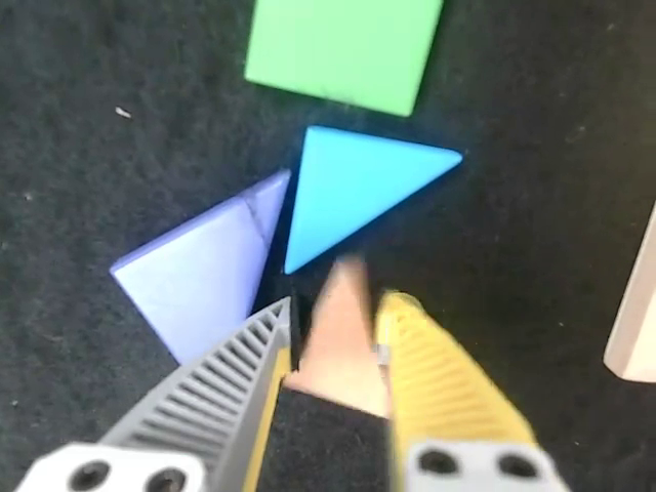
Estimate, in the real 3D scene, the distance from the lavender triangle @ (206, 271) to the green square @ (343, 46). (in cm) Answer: About 5.6 centimetres
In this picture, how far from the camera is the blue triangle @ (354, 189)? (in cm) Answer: About 10.0 centimetres
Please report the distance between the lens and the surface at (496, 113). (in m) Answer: About 0.104 metres
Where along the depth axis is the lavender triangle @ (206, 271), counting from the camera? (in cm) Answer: About 10.5 centimetres
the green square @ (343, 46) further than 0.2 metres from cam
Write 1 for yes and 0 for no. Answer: 0
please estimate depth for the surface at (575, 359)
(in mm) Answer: About 125 millimetres
